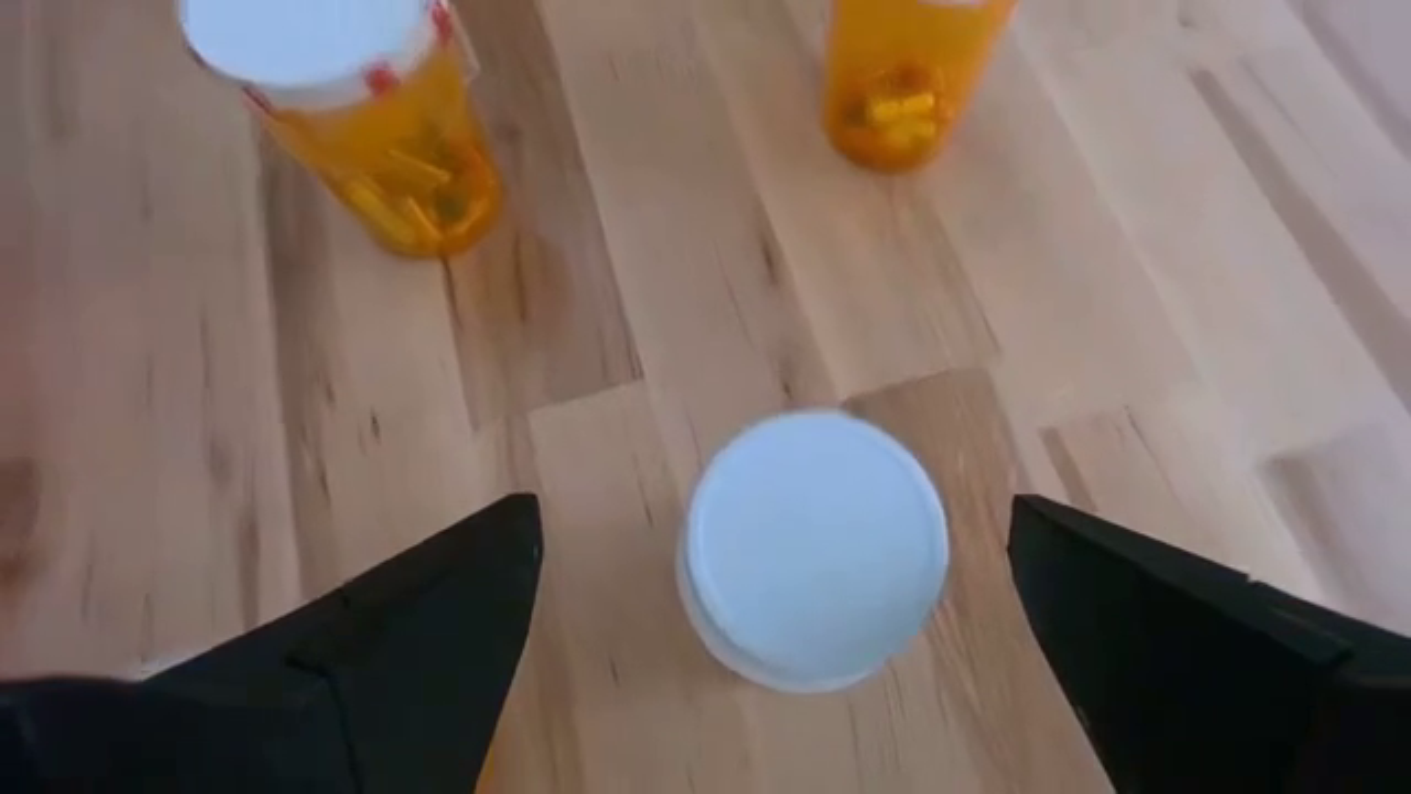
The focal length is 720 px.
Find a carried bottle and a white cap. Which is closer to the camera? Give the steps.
Carried bottle: pixel (909, 45), depth ≈ 16.0 cm
White cap: pixel (816, 552), depth ≈ 9.4 cm
Depths: 9.4 < 16.0
Closer to the camera: white cap
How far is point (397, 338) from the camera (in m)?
0.18
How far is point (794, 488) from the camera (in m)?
0.10
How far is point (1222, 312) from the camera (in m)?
0.18
